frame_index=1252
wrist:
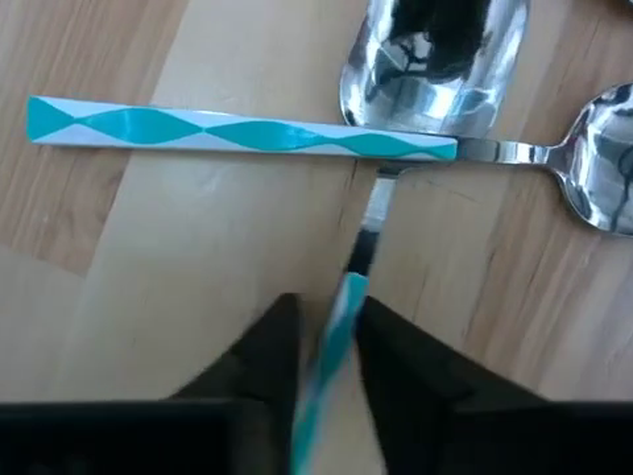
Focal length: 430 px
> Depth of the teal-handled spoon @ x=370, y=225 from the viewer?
0.10 m
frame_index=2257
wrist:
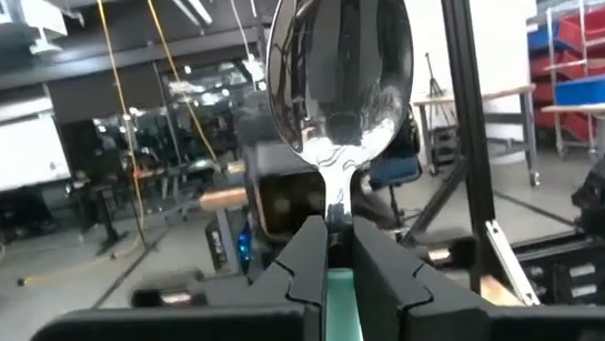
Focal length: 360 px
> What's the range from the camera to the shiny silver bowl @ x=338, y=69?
0.10 m
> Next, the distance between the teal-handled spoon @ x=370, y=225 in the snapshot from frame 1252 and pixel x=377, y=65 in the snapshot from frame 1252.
0.04 m
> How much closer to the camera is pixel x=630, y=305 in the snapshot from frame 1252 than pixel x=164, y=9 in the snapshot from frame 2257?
4.49 m
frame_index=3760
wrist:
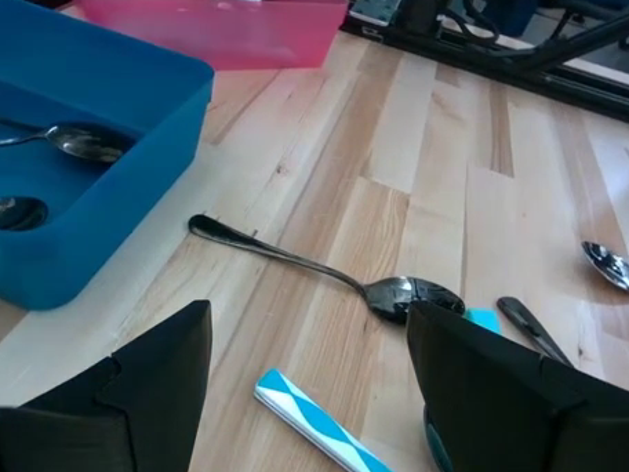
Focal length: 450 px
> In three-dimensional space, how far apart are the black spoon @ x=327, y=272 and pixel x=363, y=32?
0.41 m
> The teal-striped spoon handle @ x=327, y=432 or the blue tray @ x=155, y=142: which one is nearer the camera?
the teal-striped spoon handle
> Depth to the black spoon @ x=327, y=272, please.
0.28 m
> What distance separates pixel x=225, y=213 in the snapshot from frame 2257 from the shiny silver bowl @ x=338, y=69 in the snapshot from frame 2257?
2.24 m
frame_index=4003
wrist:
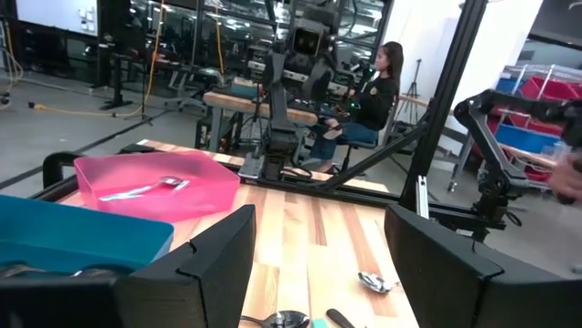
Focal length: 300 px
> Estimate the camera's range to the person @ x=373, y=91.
2.38 m
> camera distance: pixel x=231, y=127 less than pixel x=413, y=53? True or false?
true
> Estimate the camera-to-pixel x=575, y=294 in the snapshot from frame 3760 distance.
0.33 m
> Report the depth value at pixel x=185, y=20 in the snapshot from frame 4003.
4.01 m
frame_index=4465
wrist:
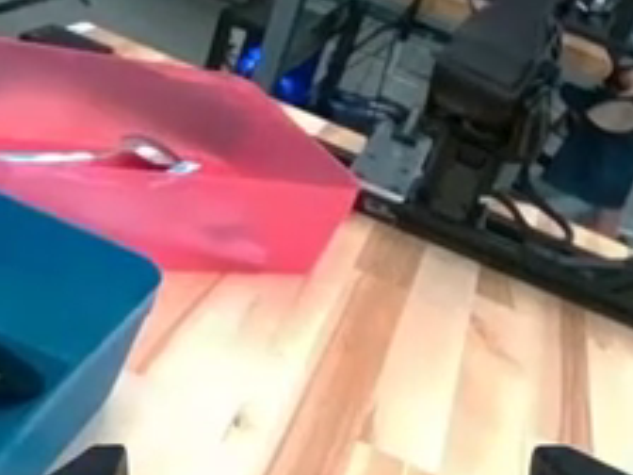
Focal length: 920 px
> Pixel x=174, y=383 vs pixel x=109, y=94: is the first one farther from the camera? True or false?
false
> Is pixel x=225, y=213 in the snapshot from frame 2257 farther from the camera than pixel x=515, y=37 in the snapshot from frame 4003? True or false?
false
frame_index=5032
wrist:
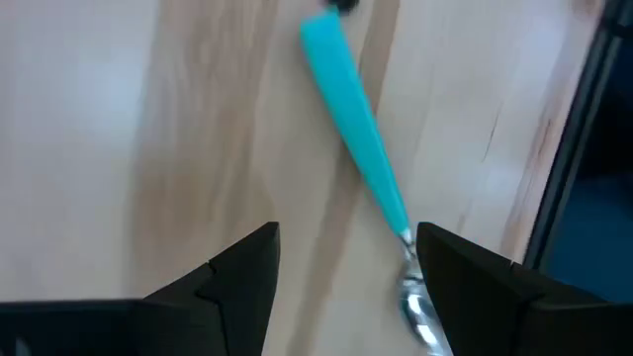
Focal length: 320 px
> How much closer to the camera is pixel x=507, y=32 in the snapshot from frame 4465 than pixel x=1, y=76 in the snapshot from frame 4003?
3.12 m
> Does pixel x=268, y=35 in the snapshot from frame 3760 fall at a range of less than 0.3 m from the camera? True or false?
false
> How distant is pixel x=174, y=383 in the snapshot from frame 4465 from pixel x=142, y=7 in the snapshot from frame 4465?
3.83 m
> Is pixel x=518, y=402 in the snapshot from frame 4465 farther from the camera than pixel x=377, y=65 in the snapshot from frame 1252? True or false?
true
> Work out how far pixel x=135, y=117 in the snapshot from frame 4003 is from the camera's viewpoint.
3.87 m
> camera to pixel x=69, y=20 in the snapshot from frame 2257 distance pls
4.46 m
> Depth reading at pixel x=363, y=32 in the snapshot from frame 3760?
0.58 m
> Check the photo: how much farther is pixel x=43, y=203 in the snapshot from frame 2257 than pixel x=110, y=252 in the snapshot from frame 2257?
0.63 m
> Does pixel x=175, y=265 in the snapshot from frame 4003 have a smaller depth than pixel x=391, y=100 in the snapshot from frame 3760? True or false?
true
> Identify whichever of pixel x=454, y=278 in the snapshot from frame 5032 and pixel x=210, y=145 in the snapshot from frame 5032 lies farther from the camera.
pixel x=210, y=145 in the snapshot from frame 5032
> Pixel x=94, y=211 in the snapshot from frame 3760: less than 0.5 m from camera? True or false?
true
